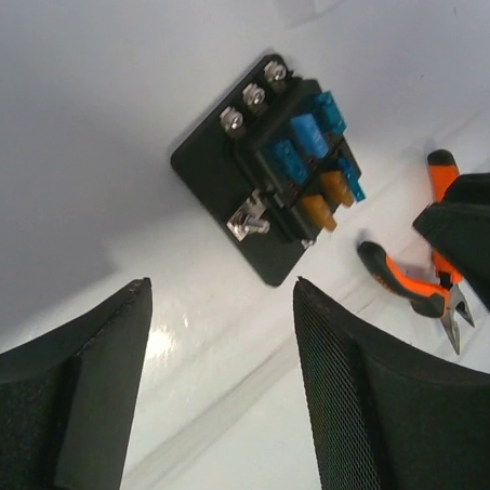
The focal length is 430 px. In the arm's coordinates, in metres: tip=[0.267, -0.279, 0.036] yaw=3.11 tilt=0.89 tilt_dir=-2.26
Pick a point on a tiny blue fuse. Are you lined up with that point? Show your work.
Tiny blue fuse: at (285, 155)
Where the gripper would land if lowered vertically: (162, 265)
Offset right in the picture ≈ 0.041 m
Offset up in the picture ≈ 0.044 m
Picture right, in the arm's axes = (cos(yaw), sin(yaw)) = (cos(3.11), sin(3.11)) = (-1.000, 0.032)
Picture up, in the arm's axes = (-sin(yaw), cos(yaw)) = (-0.032, -1.000)
Move = offset right × picture right + offset up × picture up = 0.041 × (-1.000, 0.032) + 0.044 × (-0.032, -1.000) = (-0.042, -0.043) m
Target = tip + move = (0.267, -0.279) + (-0.042, -0.043) = (0.225, -0.322) m
Length of the move = √((-0.042)² + (-0.043)²) = 0.060 m
Lined up (within 0.02 m)? 0.060 ≥ 0.02, so no
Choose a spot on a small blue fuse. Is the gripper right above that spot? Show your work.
Small blue fuse: at (328, 115)
Where the gripper would land if lowered vertically: (162, 265)
Offset right in the picture ≈ 0.065 m
Offset up in the picture ≈ 0.060 m
Picture right, in the arm's axes = (cos(yaw), sin(yaw)) = (cos(3.11), sin(3.11)) = (-1.000, 0.032)
Picture up, in the arm's axes = (-sin(yaw), cos(yaw)) = (-0.032, -1.000)
Move = offset right × picture right + offset up × picture up = 0.065 × (-1.000, 0.032) + 0.060 × (-0.032, -1.000) = (-0.067, -0.058) m
Target = tip + move = (0.267, -0.279) + (-0.067, -0.058) = (0.200, -0.337) m
Length of the move = √((-0.067)² + (-0.058)²) = 0.089 m
Lined up (within 0.02 m)? 0.089 ≥ 0.02, so no
